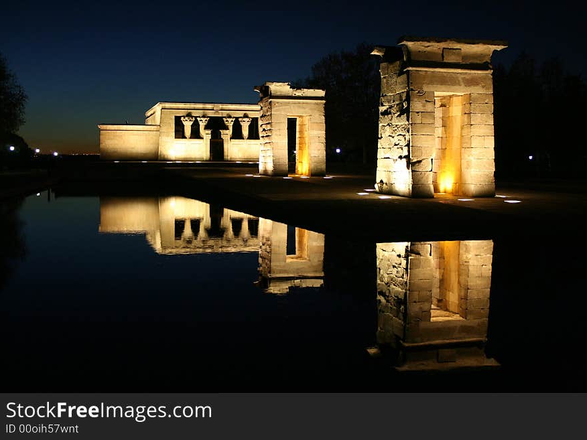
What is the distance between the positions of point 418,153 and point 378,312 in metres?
11.1

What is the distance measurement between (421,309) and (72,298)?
373cm

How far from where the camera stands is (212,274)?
25.4 ft

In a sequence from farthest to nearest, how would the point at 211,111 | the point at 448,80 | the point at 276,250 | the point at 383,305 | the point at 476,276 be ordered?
the point at 211,111
the point at 448,80
the point at 276,250
the point at 476,276
the point at 383,305

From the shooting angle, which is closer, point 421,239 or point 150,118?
point 421,239

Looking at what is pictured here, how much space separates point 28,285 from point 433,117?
1224 centimetres

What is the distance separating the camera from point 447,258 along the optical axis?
8.23 m

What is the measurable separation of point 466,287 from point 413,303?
1051 millimetres

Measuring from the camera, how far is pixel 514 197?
16719 millimetres

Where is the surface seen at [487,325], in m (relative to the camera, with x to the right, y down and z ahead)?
(1.76, 0.96, 5.29)

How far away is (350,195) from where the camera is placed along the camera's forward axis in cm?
1677

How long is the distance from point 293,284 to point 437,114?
12770 mm

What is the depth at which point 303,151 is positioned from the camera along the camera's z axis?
95.0 feet

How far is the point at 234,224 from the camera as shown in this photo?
13211 millimetres

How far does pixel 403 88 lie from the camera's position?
1644 cm

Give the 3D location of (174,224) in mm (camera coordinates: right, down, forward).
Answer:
(-2760, 93, 13531)

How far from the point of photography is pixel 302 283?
7.15 metres

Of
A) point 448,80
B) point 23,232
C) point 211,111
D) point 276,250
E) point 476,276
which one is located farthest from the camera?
point 211,111

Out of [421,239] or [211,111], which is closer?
[421,239]

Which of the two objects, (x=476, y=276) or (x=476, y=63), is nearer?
(x=476, y=276)

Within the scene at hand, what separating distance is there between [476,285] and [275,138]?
69.5 ft

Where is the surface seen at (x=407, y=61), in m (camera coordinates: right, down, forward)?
(3.13, -4.36, 16.08)

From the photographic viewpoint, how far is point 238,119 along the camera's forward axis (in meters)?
46.3
